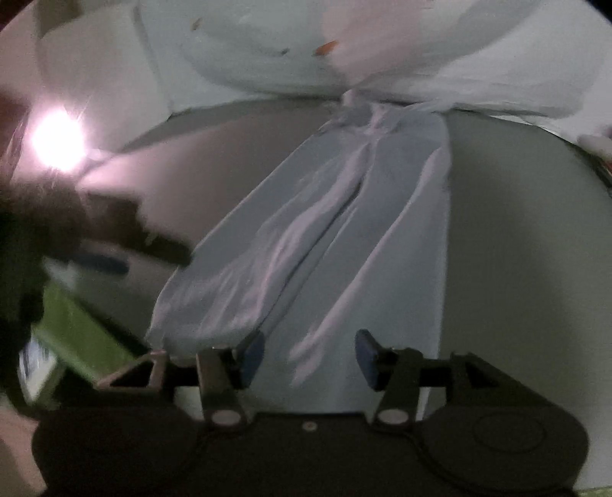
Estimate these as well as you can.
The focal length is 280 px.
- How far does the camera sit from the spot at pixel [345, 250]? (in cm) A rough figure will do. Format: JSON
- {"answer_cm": 27}
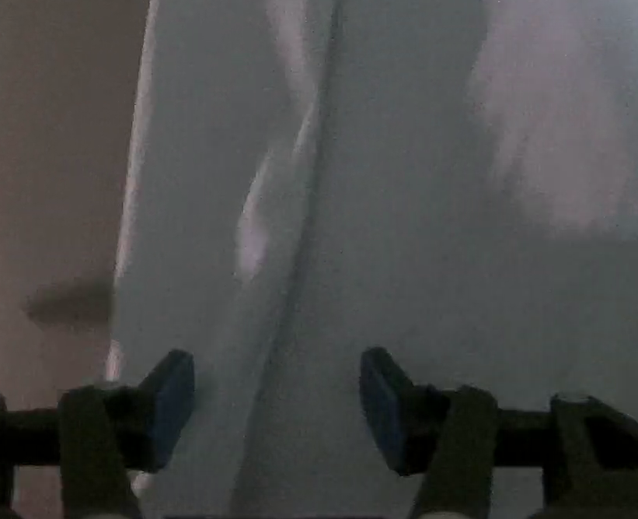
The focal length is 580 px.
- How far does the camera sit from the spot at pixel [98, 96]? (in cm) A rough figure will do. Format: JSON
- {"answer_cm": 26}
